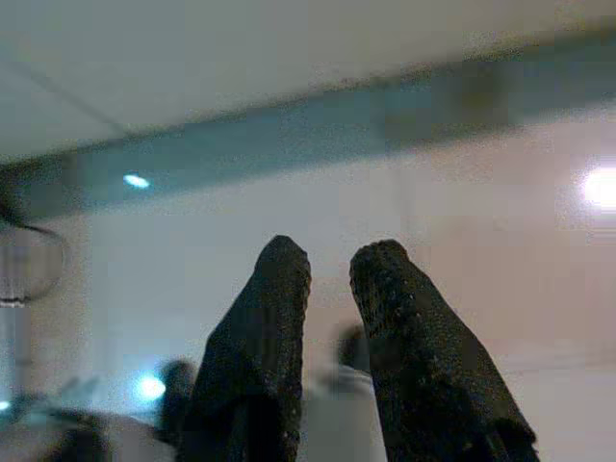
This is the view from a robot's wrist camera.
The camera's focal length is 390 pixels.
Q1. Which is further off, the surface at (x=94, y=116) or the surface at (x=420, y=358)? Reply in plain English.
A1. Comparing the surface at (x=94, y=116) with the surface at (x=420, y=358), the object at greater depth is the surface at (x=94, y=116).

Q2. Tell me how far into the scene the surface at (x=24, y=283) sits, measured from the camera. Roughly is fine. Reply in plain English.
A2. Seen from the camera, the surface at (x=24, y=283) lies at a depth of 717 mm.

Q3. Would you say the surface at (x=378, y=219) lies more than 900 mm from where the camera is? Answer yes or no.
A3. No.

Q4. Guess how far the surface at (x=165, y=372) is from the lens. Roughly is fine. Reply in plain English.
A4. Measured from the camera, the surface at (x=165, y=372) is 636 mm away.

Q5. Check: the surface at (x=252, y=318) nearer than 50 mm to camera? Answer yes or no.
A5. No.

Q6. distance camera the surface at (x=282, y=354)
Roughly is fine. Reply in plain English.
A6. The depth of the surface at (x=282, y=354) is 63 mm.

